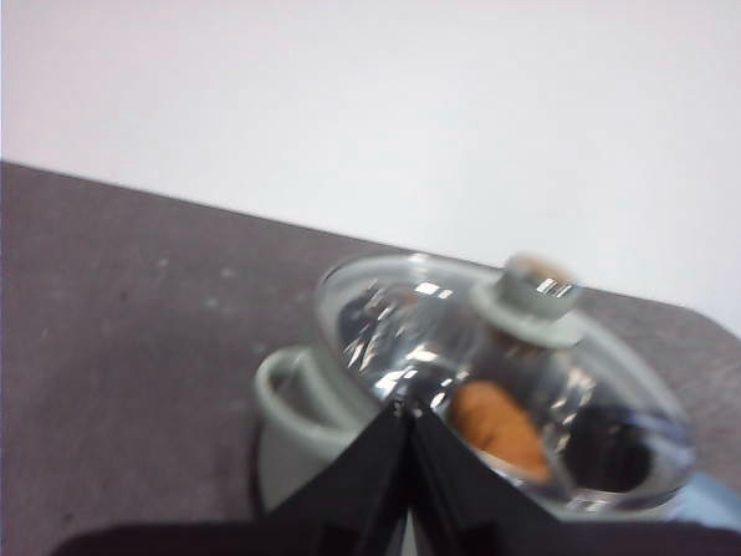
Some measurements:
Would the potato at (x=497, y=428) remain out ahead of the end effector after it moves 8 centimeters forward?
Yes.
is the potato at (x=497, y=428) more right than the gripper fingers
Yes.
